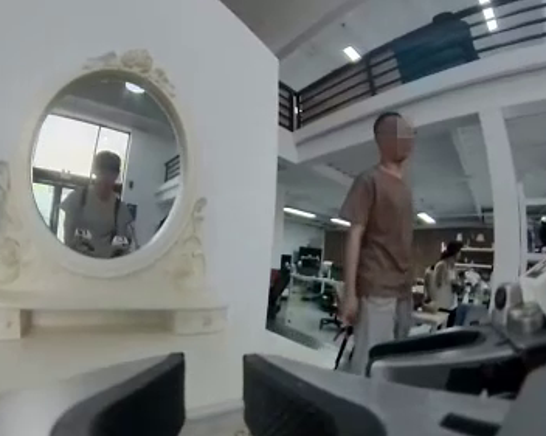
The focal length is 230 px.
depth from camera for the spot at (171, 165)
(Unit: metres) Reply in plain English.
Roughly 0.685 metres from the viewpoint.
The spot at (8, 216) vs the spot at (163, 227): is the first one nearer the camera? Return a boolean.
True
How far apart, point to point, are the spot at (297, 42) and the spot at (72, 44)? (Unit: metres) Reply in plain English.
roughly 4.270 metres
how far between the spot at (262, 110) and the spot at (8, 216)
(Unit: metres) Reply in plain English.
Best guess: 0.993 metres.
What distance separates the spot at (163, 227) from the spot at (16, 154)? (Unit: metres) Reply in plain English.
roughly 0.450 metres
